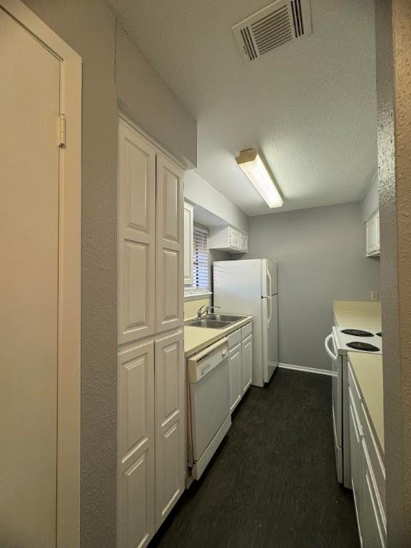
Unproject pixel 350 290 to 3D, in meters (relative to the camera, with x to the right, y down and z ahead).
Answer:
(2.17, 0.24, 3.31)

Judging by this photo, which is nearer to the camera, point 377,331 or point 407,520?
point 407,520

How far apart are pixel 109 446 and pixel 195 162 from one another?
1.61 metres

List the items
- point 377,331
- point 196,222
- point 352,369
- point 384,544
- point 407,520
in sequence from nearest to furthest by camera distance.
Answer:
1. point 407,520
2. point 384,544
3. point 352,369
4. point 377,331
5. point 196,222

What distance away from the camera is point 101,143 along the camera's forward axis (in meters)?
0.87

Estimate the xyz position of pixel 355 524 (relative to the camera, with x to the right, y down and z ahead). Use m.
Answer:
(0.89, 1.49, 1.32)

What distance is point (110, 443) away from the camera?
0.89m

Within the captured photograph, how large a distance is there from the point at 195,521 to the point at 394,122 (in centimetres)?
206

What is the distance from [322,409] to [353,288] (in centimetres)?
177

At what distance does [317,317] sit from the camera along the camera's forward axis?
11.5ft

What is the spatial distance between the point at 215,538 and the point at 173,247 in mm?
1676

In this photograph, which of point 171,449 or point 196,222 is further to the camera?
point 196,222

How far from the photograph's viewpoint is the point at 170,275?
4.49 feet

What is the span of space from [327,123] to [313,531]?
8.55 ft

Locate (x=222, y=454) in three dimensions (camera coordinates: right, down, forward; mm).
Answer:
(147, 1510, 1863)

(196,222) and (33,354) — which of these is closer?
(33,354)

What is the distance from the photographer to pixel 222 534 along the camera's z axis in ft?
4.17

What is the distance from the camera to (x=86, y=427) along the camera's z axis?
795mm

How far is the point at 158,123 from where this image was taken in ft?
3.91

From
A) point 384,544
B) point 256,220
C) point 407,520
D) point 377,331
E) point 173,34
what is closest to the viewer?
point 407,520

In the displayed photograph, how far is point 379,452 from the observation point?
72 cm

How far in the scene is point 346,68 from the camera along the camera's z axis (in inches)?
46.1

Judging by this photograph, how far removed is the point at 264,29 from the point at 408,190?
3.38 ft
